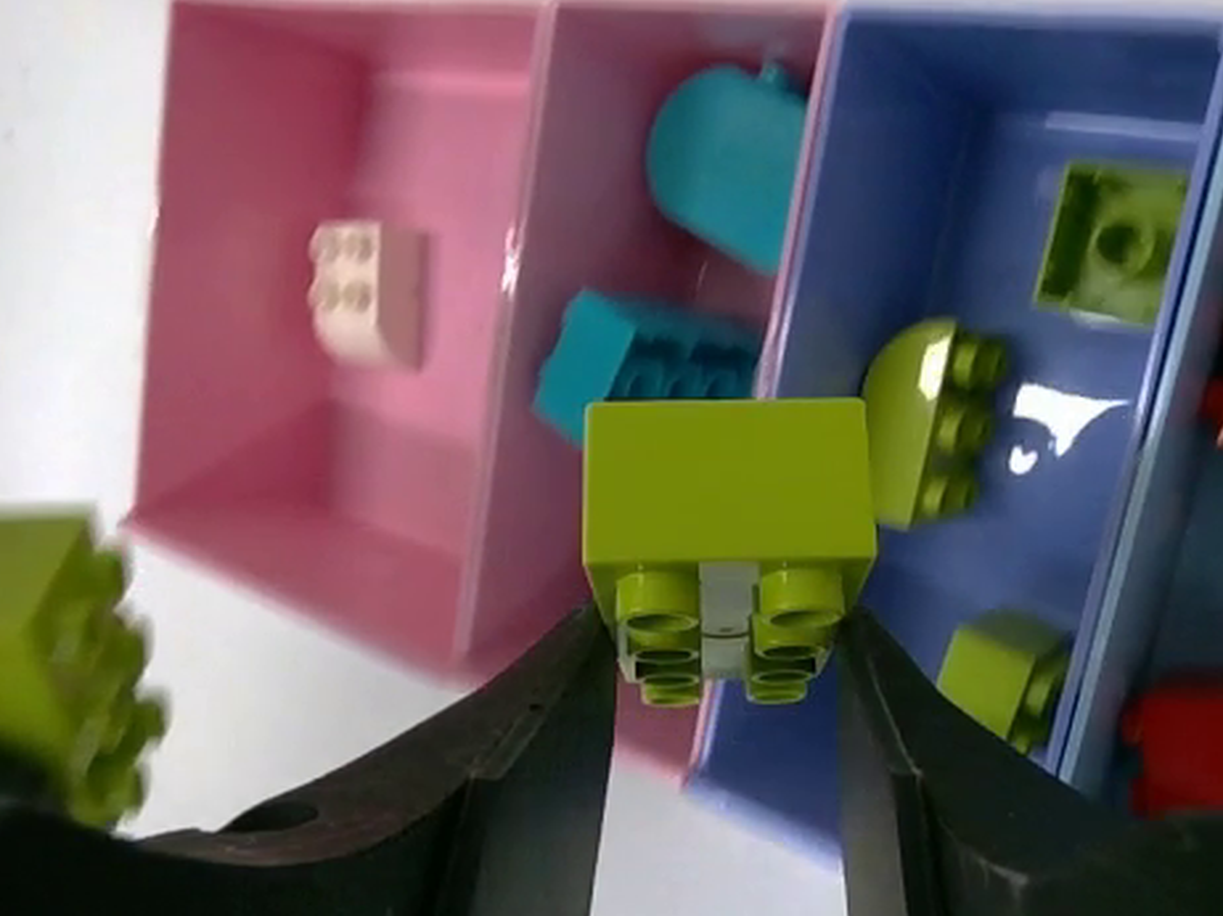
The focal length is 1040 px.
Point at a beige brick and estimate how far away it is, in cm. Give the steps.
Pixel: (363, 289)
Opposite edges: (367, 221), (367, 366)
Apparent size = 366 - 221 = 145 px
Actual size ~ 4.9 cm
Distance = focal length * actual size / apparent size = 1040 * 4.9 / 145 = 35.1 cm
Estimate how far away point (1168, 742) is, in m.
0.21
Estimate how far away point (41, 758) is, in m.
0.15
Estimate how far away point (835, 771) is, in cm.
24.0
